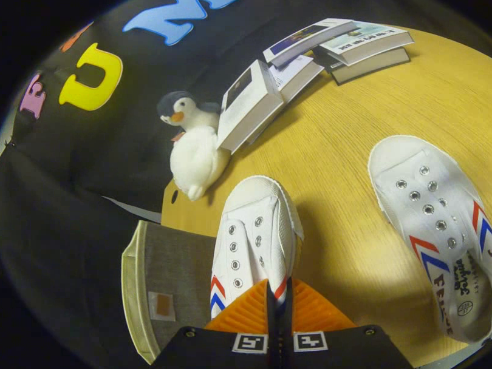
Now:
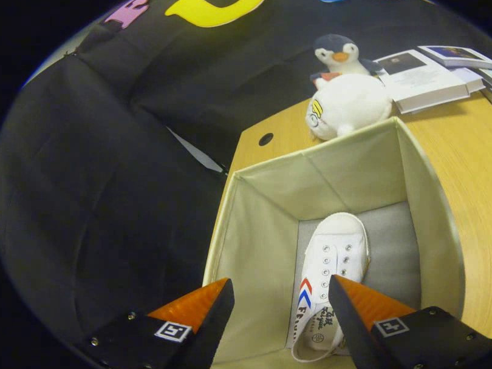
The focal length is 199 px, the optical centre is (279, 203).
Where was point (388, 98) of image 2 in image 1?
[213, 147]
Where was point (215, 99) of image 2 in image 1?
[133, 168]
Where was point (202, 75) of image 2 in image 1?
[114, 152]
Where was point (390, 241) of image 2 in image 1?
hidden
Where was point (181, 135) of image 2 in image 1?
[126, 201]
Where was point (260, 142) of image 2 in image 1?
[172, 200]
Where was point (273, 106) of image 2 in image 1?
hidden
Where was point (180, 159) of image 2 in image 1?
[129, 223]
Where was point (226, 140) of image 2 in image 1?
[158, 196]
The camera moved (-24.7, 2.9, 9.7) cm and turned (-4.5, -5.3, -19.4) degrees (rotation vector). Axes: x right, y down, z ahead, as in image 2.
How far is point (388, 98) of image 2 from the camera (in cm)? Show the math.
Same point in image 1: (213, 147)
Lens distortion: too large to triangulate
Depth by eye ≈ 28.0 cm
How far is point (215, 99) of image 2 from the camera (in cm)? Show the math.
Same point in image 1: (133, 168)
Lens distortion: too large to triangulate
Depth by eye ≈ 66.7 cm
